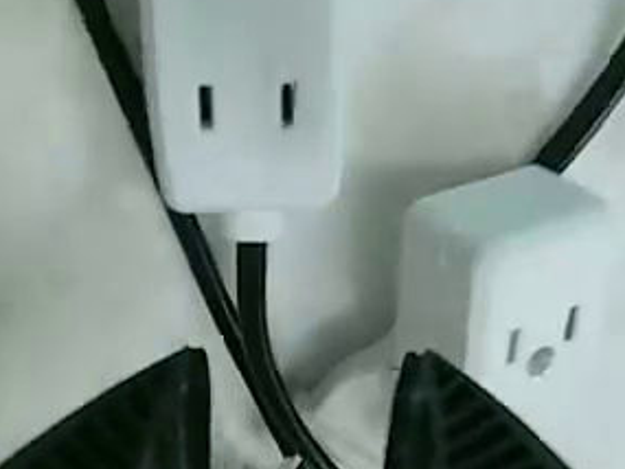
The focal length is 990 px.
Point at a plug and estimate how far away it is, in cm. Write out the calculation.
Location: (246, 110)
Endpoints: (146, 66), (332, 54)
Span in pixels = sqrt((332 - 146)**2 + (66 - 54)**2) = 186 px
Real span ~ 2.7 cm
Depth = focal length * real span / span in pixels = 990 * 2.7 / 186 = 14.4 cm
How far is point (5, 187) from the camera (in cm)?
18.2
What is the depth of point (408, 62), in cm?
16.8
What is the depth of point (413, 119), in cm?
17.2
